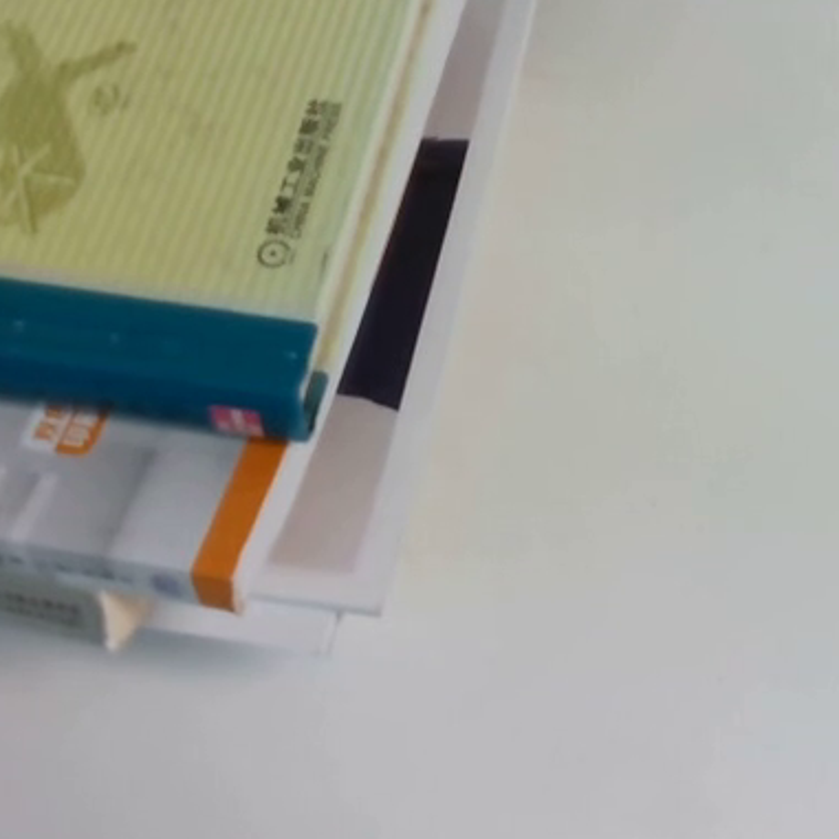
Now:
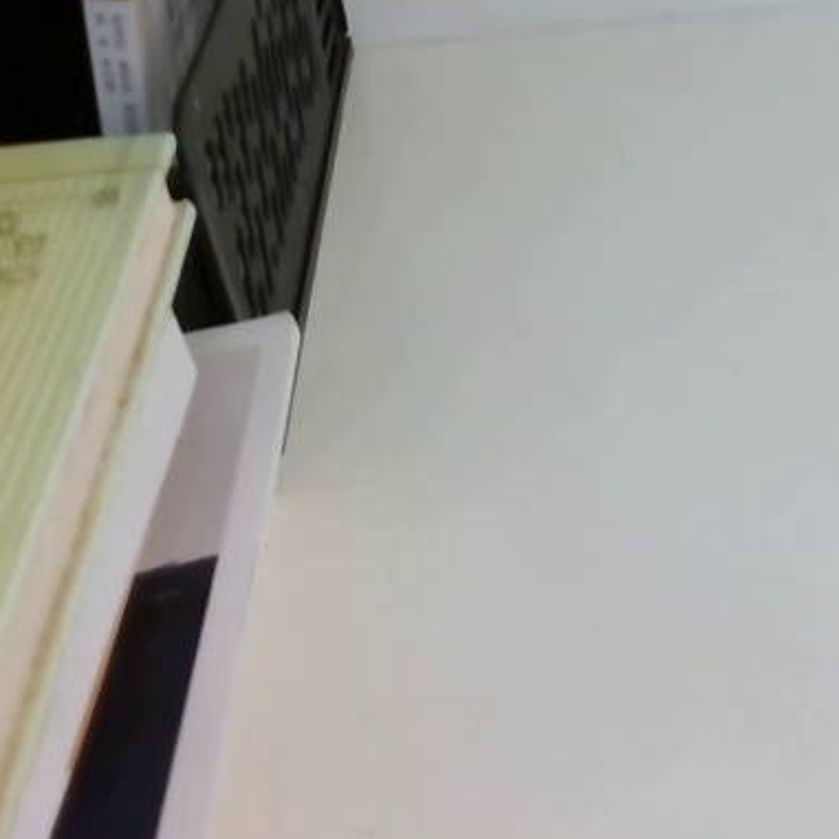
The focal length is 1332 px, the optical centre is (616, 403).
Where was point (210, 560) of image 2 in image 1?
[463, 143]
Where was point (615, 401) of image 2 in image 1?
[799, 52]
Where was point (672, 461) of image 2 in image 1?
[835, 121]
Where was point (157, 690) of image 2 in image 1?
[420, 239]
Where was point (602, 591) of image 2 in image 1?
[752, 223]
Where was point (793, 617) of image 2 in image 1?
out of view
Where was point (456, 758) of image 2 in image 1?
[616, 329]
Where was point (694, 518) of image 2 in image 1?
out of view
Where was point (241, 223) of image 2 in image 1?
out of view
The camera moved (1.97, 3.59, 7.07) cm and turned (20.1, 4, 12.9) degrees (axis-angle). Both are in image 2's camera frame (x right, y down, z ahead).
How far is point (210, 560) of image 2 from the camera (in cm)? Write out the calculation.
Match in image 1: (463, 143)
Lens distortion: small
Corrected for the turn = (463, 143) rotated by (-20.1, -4, -12.9) degrees = (366, 663)
Parallax in x = 366 - 210 = 156 px
Pixels from centre = 366 - 616 = -250 px
Depth = (focal length · move right - pixels from centre · move ahead) / parallax = (1332 · 1.97 - (-250) · 7.07) / 156 = (2624.04 - (-1767.5)) / 156 = 4391.54 / 156 = 28.2 cm
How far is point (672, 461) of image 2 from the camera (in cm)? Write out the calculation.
Match in image 1: (835, 121)
Lens distortion: small
Corrected for the turn = (835, 121) rotated by (-20.1, -4, -12.9) degrees = (723, 560)
Parallax in y = 560 - 461 = 99 px
Pixels from centre = 560 - 403 = 157 px
Depth = (focal length · move down - pixels from centre · move ahead) / parallax = (1332 · 3.59 - 157 · 7.07) / 99 = (4781.88 - 1109.99) / 99 = 3671.89 / 99 = 37.1 cm
